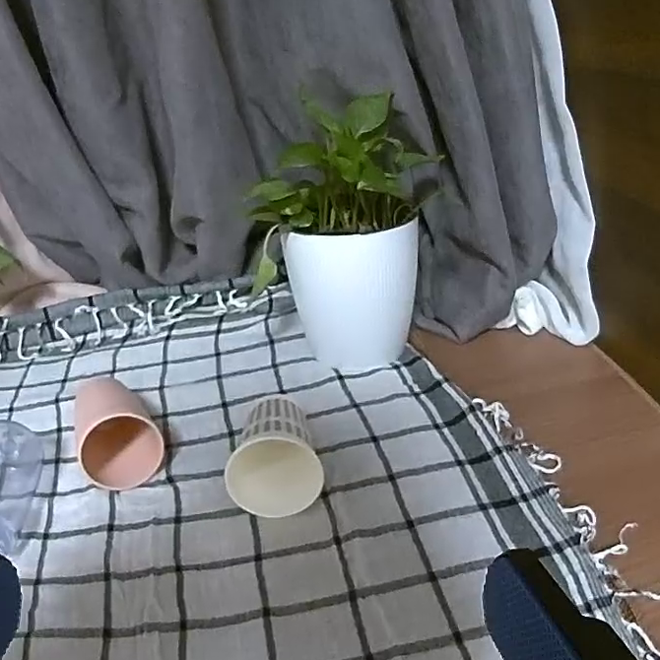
Q1. If I push the pink cup at 119,446 from its right side, will it move toward the centre or away from the centre of the photo?
A) toward the centre B) away from the centre
A1. B

Q2. Which vertical line of a 3x3 composition grid lies farther from the pink cup at 119,446: left or right?
A) right B) left
A2. A

